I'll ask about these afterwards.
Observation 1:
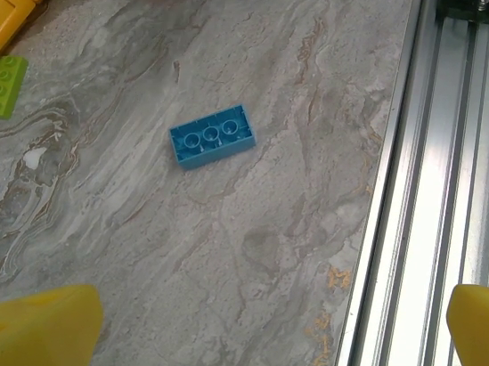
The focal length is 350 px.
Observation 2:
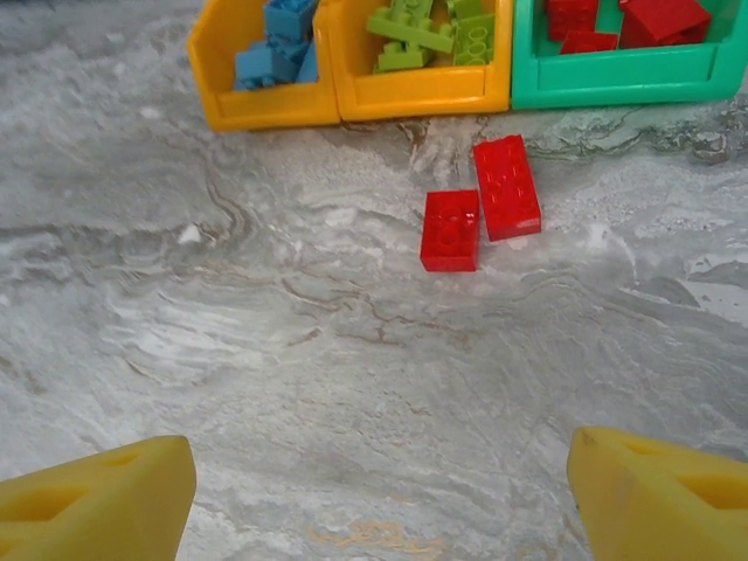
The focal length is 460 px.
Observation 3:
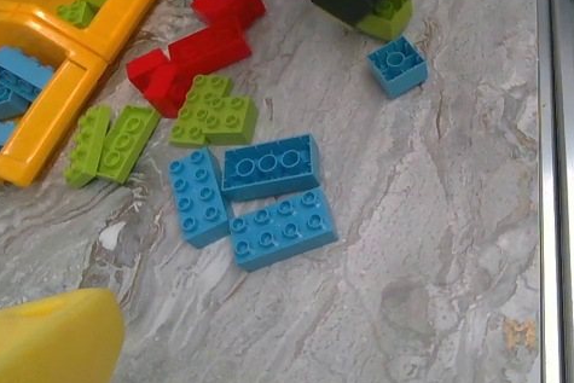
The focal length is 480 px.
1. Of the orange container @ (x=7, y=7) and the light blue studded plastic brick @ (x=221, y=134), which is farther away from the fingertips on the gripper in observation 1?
orange container
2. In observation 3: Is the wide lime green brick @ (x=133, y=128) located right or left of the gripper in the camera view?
left
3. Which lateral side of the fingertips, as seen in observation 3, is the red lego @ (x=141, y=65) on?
left
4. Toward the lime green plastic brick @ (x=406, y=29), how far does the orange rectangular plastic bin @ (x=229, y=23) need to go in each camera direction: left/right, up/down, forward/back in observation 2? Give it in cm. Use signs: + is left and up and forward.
(-14, -4, -6)
